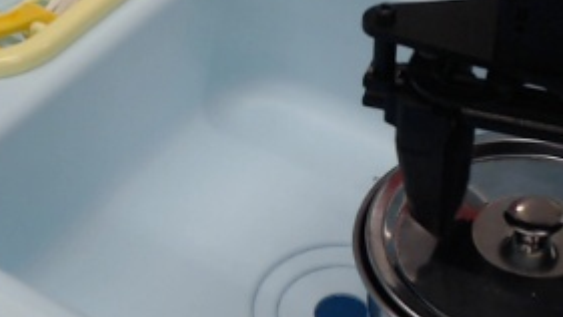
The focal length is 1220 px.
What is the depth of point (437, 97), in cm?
32.3
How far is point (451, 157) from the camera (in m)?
0.337
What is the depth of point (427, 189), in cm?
34.3
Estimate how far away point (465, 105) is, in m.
0.330
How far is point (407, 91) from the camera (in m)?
0.325
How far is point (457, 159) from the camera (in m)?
0.350
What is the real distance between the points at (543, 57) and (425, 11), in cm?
3.8
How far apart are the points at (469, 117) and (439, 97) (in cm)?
1.4
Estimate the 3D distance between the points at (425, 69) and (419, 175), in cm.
3.1
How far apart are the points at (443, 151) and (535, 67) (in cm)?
3.7
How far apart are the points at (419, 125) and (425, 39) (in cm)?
2.4
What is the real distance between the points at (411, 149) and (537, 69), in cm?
4.4
